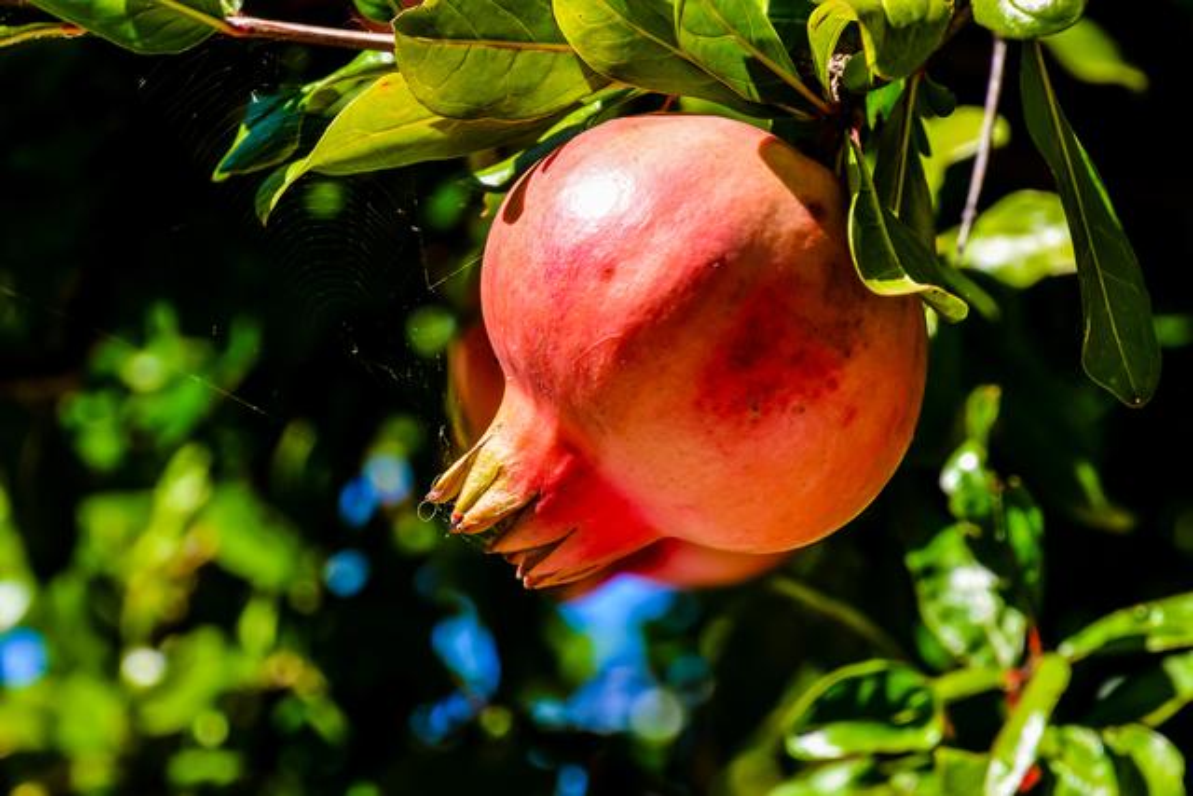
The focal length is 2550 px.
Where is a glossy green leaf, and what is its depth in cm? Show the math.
Pixel: (1095, 248)
Opposite edges: (1031, 43), (1143, 401)
Span in the image = √((1143 - 1031)² + (401 - 43)²) = 375 px
Actual span ≈ 7.3 cm
Distance = focal length × actual span / span in the image = 2550 × 7.3 / 375 = 49.6 cm
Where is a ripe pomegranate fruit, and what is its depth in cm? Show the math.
Pixel: (681, 355)
Opposite edges: (524, 582), (815, 164)
Span in the image = √((815 - 524)² + (582 - 164)²) = 509 px
Actual span ≈ 9.3 cm
Distance = focal length × actual span / span in the image = 2550 × 9.3 / 509 = 46.6 cm
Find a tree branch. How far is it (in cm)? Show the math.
Pixel: (306, 34)
Opposite edges: (220, 28), (392, 43)
Span in the image = √((392 - 220)² + (43 - 28)²) = 173 px
Actual span ≈ 3.6 cm
Distance = focal length × actual span / span in the image = 2550 × 3.6 / 173 = 53.1 cm
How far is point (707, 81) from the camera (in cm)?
49.8
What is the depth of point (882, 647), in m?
0.726
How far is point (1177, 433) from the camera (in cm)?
77.9
